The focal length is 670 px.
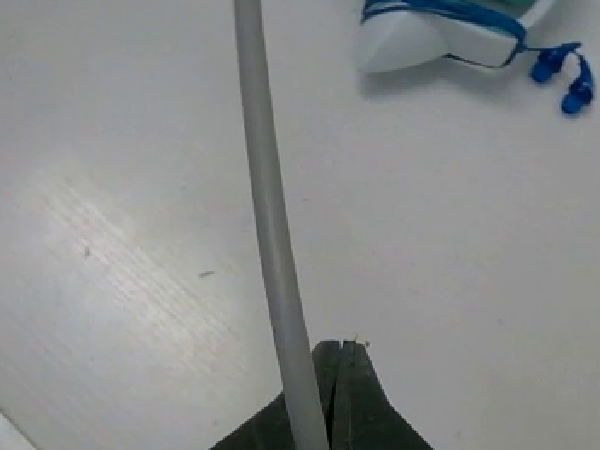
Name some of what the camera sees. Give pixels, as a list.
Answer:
- cable (263,159)

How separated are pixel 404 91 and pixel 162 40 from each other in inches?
5.36

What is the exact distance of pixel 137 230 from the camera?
341mm

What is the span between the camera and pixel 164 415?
1.018 ft

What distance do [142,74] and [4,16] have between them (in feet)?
0.26

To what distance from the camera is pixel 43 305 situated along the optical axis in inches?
12.79

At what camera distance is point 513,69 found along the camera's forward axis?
0.39 metres

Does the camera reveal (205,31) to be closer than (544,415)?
No

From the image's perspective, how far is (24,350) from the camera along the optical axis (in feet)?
1.04

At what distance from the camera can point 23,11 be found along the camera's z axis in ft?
1.25

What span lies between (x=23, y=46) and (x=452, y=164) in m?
0.24

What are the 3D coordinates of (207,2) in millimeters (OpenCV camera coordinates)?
(-51, -125, 392)

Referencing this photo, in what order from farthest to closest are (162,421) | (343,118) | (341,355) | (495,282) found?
(343,118), (495,282), (162,421), (341,355)

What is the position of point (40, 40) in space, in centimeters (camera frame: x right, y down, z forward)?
(-13.7, -9.7, 37.6)

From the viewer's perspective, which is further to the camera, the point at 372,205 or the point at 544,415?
the point at 372,205

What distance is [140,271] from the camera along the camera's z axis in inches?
13.14

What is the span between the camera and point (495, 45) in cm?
35.2

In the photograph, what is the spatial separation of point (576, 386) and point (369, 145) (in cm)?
16.8
